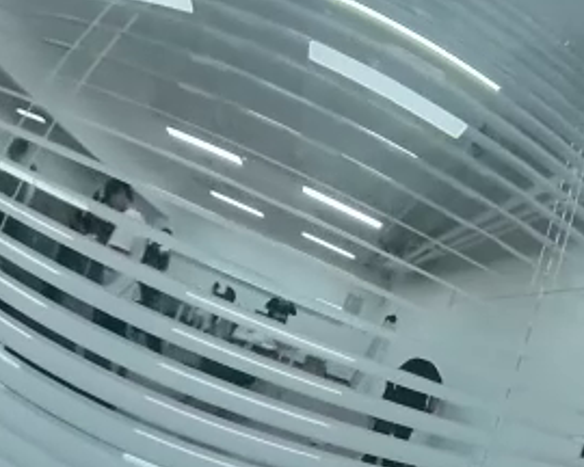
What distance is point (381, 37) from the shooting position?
213mm

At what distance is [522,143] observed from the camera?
0.197 m

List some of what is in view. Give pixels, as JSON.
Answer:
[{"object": "blinds", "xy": [169, 195]}]

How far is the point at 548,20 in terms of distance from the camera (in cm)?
23.0

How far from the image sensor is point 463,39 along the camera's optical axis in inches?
8.46

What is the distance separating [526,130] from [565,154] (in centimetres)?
4.0

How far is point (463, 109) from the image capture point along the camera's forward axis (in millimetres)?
201

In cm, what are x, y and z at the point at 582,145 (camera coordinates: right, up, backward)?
(22.3, 8.9, -19.9)

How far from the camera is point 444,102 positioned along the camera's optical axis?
202 mm

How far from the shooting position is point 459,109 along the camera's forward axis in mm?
200

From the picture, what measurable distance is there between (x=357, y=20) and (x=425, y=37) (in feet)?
0.157

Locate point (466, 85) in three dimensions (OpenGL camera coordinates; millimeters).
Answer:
(111, 111, -206)

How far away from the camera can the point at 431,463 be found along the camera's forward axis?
14.4 centimetres
